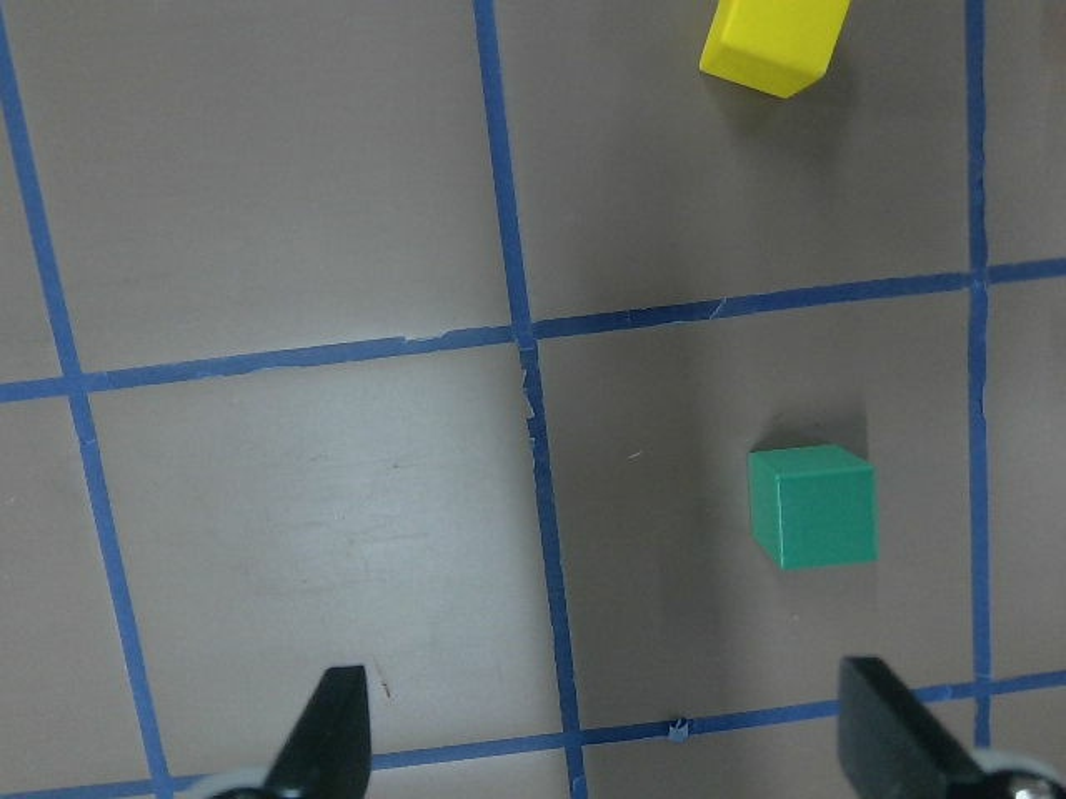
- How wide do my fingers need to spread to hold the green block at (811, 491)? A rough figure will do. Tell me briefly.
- That'd be about 6 centimetres.
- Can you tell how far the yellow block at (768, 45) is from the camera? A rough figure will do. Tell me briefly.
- Roughly 34 centimetres from the viewpoint.
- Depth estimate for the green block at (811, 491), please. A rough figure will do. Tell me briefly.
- 38 centimetres from the camera.
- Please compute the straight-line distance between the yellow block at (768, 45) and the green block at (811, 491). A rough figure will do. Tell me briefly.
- It's about 21 centimetres.
